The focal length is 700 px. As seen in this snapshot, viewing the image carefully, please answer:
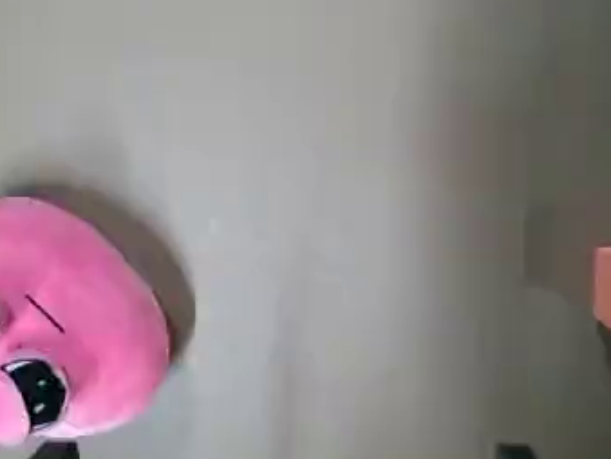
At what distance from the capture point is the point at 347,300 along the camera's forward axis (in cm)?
59.1

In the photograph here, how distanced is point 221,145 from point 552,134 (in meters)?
0.27

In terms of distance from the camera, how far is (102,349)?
1.634 feet

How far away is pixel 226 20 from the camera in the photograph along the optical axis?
1.829ft

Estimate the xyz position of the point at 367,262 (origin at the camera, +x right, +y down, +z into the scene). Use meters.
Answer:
(0.052, 0.028, 0.586)

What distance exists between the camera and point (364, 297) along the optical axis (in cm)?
59.0

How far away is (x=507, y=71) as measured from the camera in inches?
21.87

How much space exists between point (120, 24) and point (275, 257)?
225 mm

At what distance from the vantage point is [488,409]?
1.977ft

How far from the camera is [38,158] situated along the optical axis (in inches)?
22.88

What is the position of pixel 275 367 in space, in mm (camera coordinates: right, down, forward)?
(-25, 119, 603)

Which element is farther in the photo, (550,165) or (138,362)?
(550,165)

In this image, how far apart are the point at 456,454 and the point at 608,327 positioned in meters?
0.17

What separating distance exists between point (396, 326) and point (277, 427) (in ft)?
0.45

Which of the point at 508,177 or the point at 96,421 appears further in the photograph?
the point at 508,177

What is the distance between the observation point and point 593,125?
560 millimetres

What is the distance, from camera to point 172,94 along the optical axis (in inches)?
22.37

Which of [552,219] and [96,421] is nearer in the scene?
[96,421]

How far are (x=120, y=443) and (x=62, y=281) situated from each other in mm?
195

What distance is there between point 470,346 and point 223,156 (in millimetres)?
263

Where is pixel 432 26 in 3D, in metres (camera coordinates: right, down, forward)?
(0.101, -0.161, 0.552)
